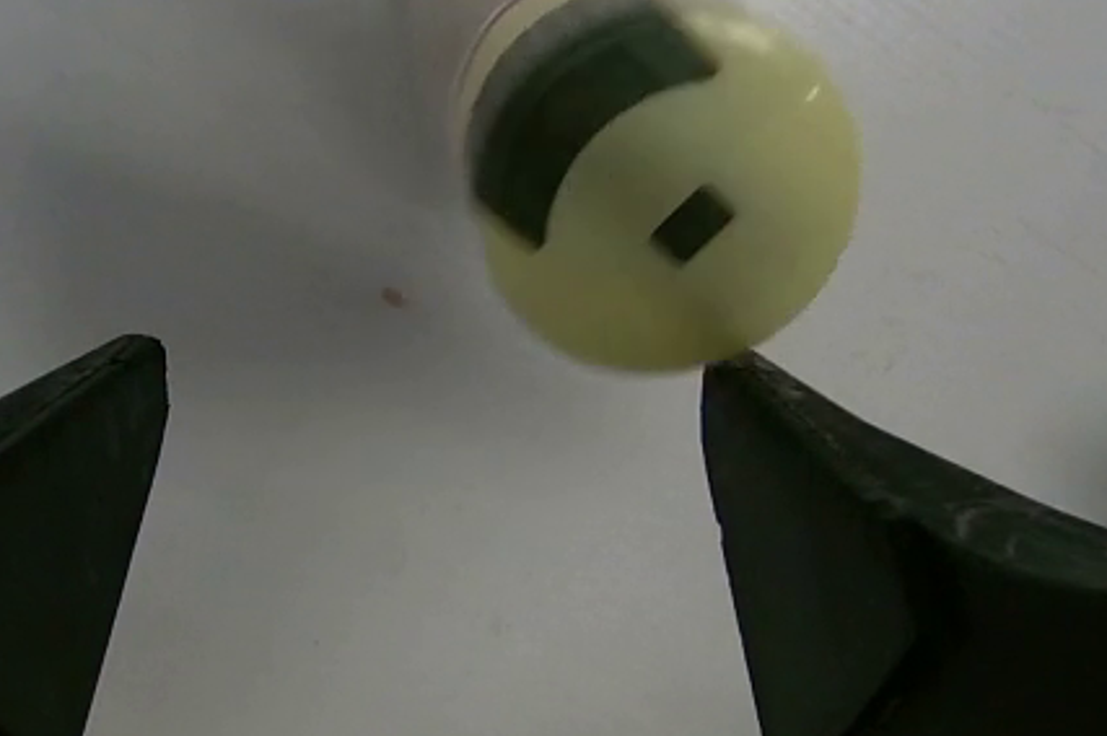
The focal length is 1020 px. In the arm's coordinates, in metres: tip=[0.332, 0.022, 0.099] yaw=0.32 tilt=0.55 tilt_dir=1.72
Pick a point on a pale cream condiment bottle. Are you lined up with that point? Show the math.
Pale cream condiment bottle: pixel (641, 159)
Where the gripper would land: (406, 188)
Gap right in the picture ≈ 0.024 m
Gap up in the picture ≈ 0.035 m
Picture right, in the arm's axes = (cos(yaw), sin(yaw)) = (cos(0.32), sin(0.32)) = (0.949, 0.315)
Picture up, in the arm's axes = (-sin(yaw), cos(yaw)) = (-0.315, 0.949)
Move = gap right · picture right + gap up · picture up = 0.024 · (0.949, 0.315) + 0.035 · (-0.315, 0.949) = (0.012, 0.041) m
Goal = tip + move = (0.332, 0.022) + (0.012, 0.041) = (0.344, 0.063) m
Distance to move = √(0.012² + 0.041²) = 0.043 m
Lined up (within 0.02 m)? 0.043 ≥ 0.02, so no
